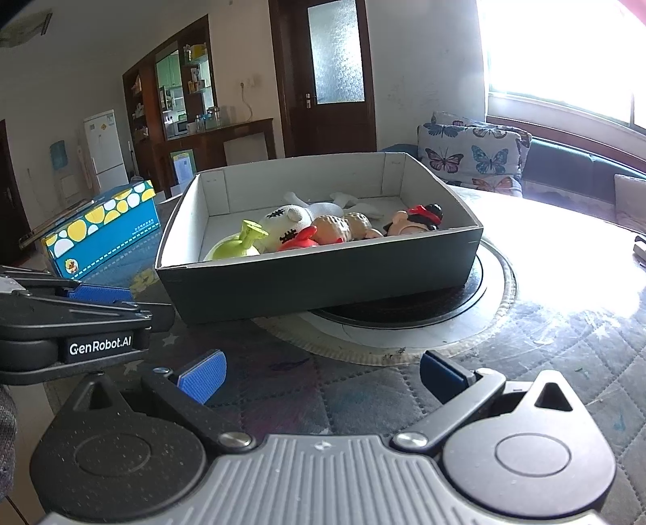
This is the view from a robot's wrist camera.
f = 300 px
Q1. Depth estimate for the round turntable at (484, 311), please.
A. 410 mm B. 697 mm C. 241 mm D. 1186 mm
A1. C

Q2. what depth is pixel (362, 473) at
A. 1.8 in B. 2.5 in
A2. A

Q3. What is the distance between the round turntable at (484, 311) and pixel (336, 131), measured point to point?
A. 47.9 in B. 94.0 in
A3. B

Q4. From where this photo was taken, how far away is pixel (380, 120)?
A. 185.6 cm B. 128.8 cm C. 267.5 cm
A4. A

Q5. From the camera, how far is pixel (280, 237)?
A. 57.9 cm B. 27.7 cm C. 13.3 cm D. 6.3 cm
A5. B

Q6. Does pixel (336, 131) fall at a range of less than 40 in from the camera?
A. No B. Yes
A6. A

